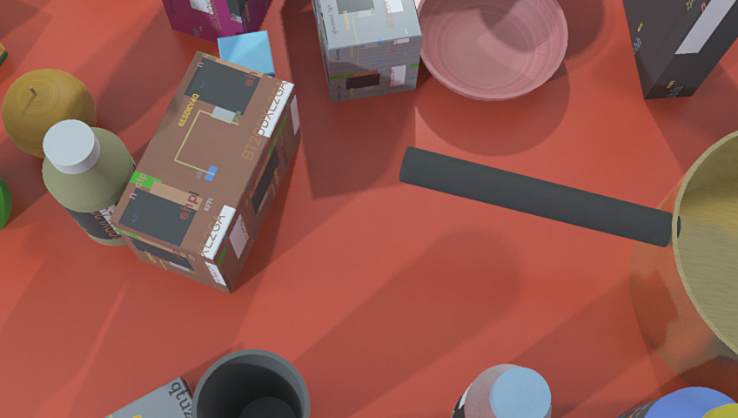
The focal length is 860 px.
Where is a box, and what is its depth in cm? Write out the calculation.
Position in the image: (211, 171)
Opposite edges: (165, 268), (254, 71)
Span in the image = sqrt((254 - 165)^2 + (268 - 71)^2) = 216 px
True span ≈ 14.7 cm
Distance from the camera = focal length * true span / span in the image = 860 * 14.7 / 216 = 58.5 cm
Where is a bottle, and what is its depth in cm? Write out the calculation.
Position in the image: (87, 175)
Opposite edges: (43, 176), (126, 187)
Span in the image = sqrt((126 - 43)^2 + (187 - 176)^2) = 84 px
True span ≈ 5.0 cm
Distance from the camera = focal length * true span / span in the image = 860 * 5.0 / 84 = 51.2 cm
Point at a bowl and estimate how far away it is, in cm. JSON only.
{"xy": [492, 44], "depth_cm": 66.8}
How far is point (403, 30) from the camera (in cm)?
58.5
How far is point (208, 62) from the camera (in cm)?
56.8
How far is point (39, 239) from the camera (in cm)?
61.1
